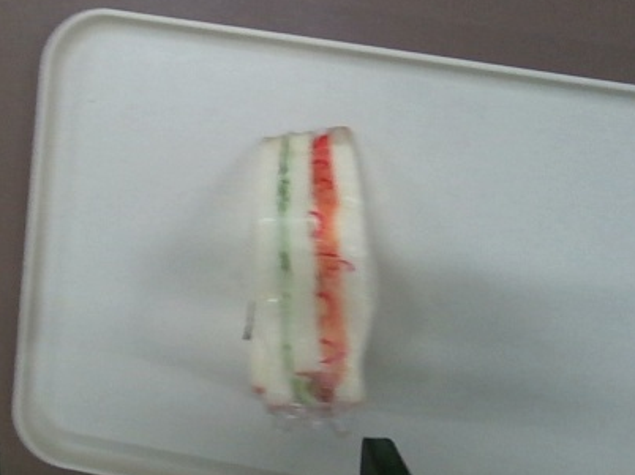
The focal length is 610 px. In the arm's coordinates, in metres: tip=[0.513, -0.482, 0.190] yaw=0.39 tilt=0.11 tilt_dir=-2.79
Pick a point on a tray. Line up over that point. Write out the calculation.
Tray: pixel (550, 210)
Going straight down, the gripper lands at: (243, 288)
Offset right in the picture: about 0.163 m
Offset up in the picture: about 0.043 m
Picture right, in the arm's axes = (cos(yaw), sin(yaw)) = (cos(0.39), sin(0.39)) = (0.925, 0.380)
Picture up, in the arm's axes = (-sin(yaw), cos(yaw)) = (-0.380, 0.925)
Move = offset right * picture right + offset up * picture up = 0.163 * (0.925, 0.380) + 0.043 * (-0.380, 0.925) = (0.134, 0.102) m
Goal = tip + move = (0.513, -0.482) + (0.134, 0.102) = (0.647, -0.380) m
Length of the move = sqrt(0.134^2 + 0.102^2) = 0.168 m
Already lined up (within 0.02 m)? 0.168 >= 0.02, so no
